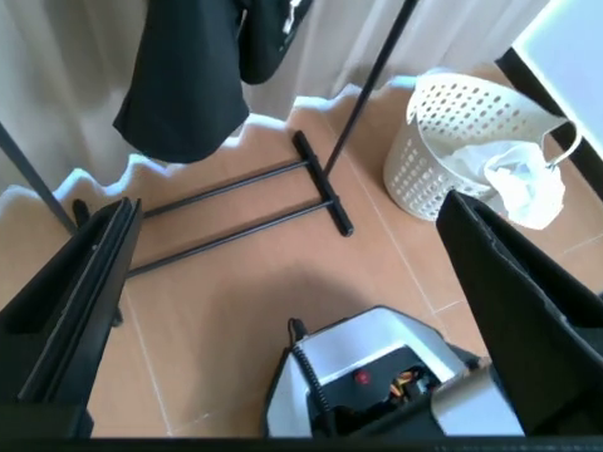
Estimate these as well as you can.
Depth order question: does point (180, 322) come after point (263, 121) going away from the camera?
No
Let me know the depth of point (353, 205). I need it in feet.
4.7 feet
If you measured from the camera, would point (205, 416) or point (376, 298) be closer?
Point (205, 416)
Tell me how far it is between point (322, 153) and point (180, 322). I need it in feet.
2.5 feet
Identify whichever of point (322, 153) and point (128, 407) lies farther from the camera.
Point (322, 153)
